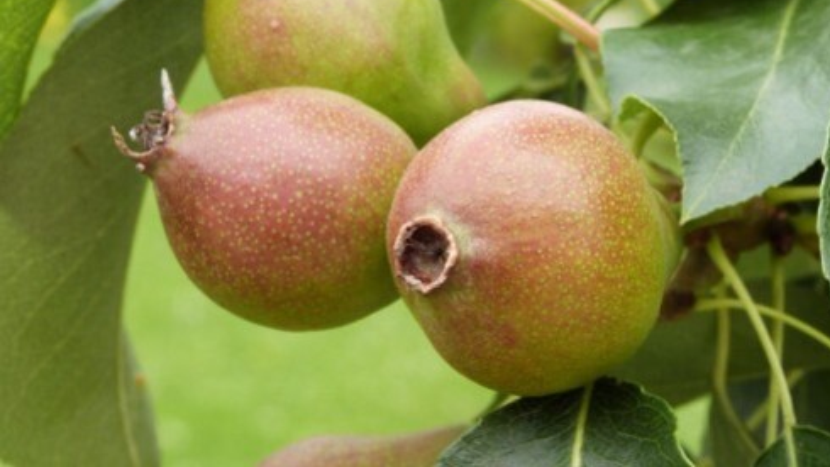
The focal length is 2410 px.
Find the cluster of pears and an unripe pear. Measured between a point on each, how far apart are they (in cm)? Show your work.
Cluster of pears: at (395, 168), depth ~ 34.6 cm
Unripe pear: at (276, 200), depth ~ 33.8 cm
Difference across the image ~ 1.7 cm
Depth difference = 34.6 - 33.8 = 0.8 cm
Distance = sqrt(difference across the image**2 + depth difference**2) = sqrt(1.7**2 + 0.8**2) = 1.9 cm
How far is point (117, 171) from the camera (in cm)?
40.4
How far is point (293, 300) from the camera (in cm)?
34.3
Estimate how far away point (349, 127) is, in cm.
34.5
